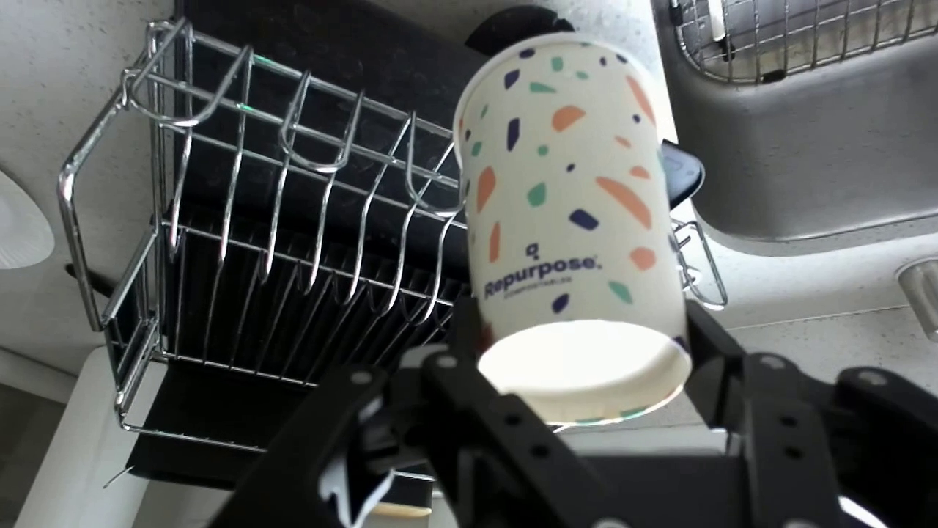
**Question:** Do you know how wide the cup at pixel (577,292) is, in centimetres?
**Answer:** 5.9cm.

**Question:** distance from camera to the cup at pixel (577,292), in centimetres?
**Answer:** 13.3cm.

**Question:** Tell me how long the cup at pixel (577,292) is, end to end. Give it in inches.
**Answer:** 4.7in.

